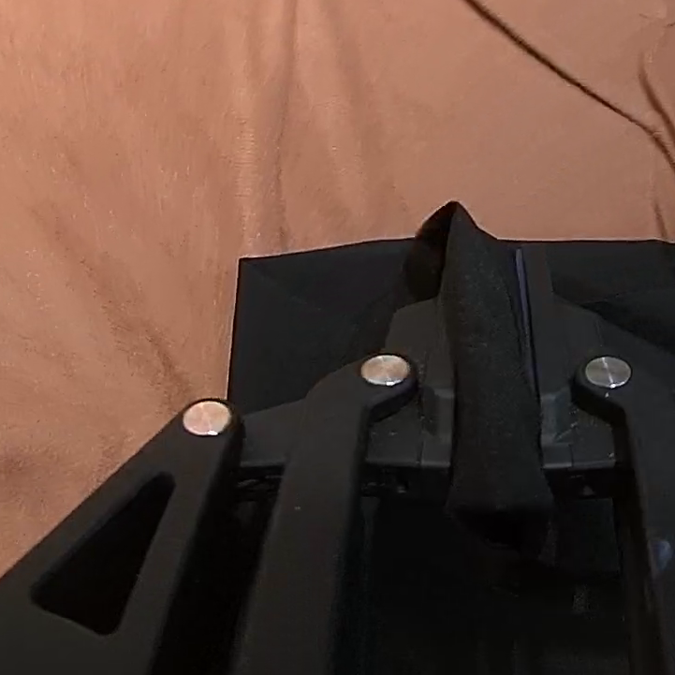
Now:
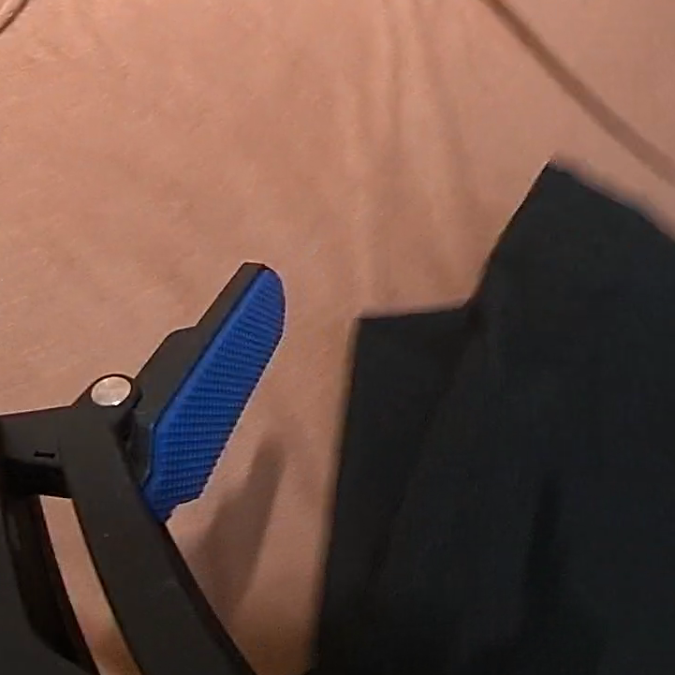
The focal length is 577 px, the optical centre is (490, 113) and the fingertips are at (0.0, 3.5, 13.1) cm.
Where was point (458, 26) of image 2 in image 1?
out of view
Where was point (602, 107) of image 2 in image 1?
[519, 33]
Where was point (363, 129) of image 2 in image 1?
[253, 65]
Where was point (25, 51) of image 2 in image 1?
out of view
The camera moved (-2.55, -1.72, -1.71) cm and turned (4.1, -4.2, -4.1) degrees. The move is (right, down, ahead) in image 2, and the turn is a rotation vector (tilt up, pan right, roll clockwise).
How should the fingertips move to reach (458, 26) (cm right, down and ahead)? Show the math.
Same point in image 1: out of view, so can't triangulate
Estimated depth: about 32.8 cm
Right of the camera = (x - centre x) * depth / focal length = (458 - 490) * 32.8 / 577 = -1.8 cm
Down from the camera = (y - centre y) * depth / focal length = (26 - 113) * 32.8 / 577 = -4.9 cm
From the fingertips = (right, down, depth) - fingertips = (-1.8, -4.9, 32.8) - (0.0, 3.5, 13.1) = (-1.8, -8.4, 19.7) cm
Between the fingers? no
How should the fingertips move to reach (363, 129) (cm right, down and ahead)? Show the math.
Same point in image 1: (253, 65)
Lens distortion: too large to triangulate
Estimated depth: about 25.8 cm
Right of the camera = (x - centre x) * depth / focal length = (363 - 490) * 25.8 / 577 = -5.7 cm
Down from the camera = (y - centre y) * depth / focal length = (129 - 113) * 25.8 / 577 = 0.7 cm
From the fingertips = (right, down, depth) - fingertips = (-5.7, 0.7, 25.8) - (0.0, 3.5, 13.1) = (-5.7, -2.8, 12.7) cm
Between the fingers? no
